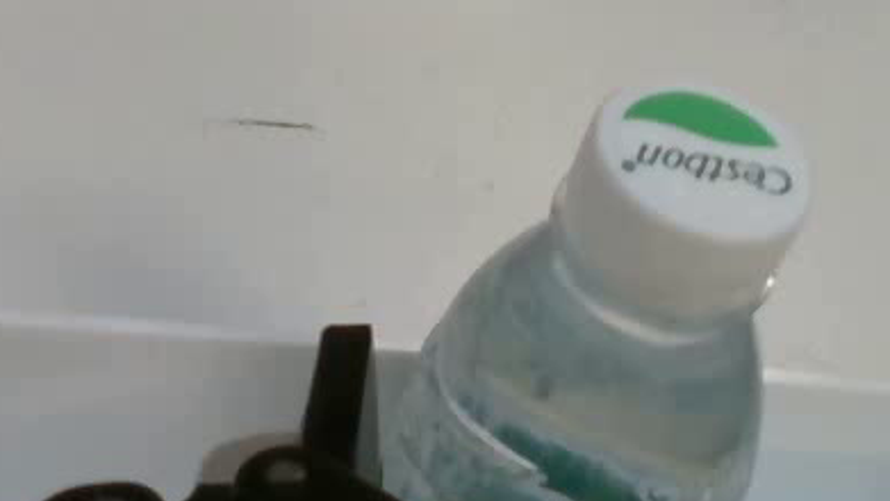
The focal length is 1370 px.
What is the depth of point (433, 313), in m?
0.41
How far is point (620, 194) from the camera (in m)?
0.18
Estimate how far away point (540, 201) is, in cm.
44.5
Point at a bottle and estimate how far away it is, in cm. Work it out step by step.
Position in the image: (581, 406)
Endpoints: (485, 264), (758, 382)
Size in the image = √((758 − 485)² + (382 − 264)²) = 297 px
Real size ≈ 4.6 cm
Distance = focal length × real size ÷ size in the image = 1370 × 4.6 ÷ 297 = 21.2 cm
